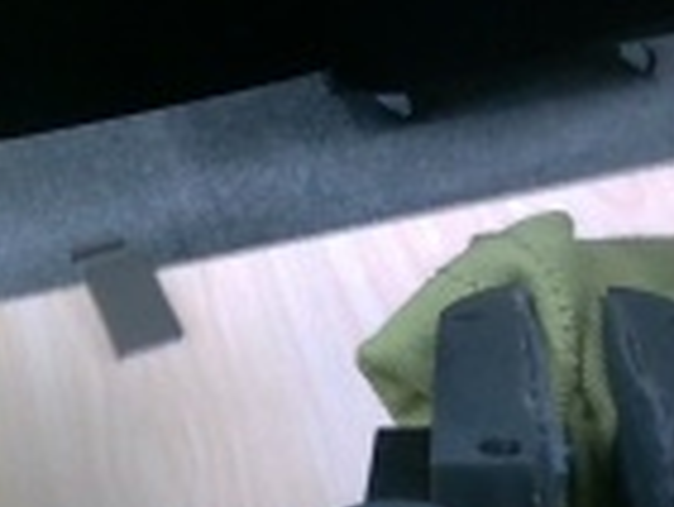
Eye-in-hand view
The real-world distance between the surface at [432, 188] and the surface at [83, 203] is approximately 47 cm.
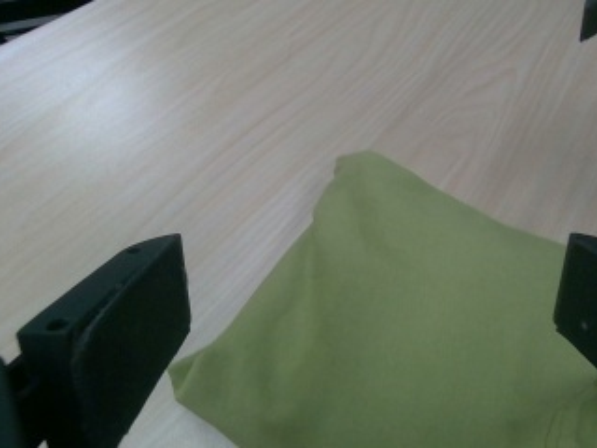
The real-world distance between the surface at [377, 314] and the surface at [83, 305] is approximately 14 cm.
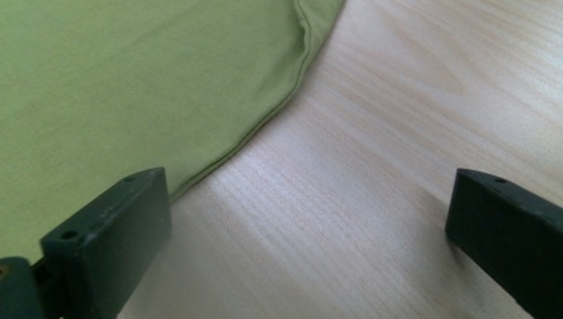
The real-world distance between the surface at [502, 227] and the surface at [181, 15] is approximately 16 cm.
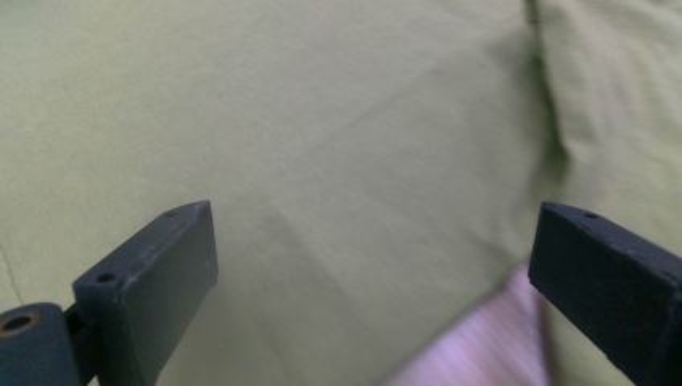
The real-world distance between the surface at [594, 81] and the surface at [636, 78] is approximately 2 cm.
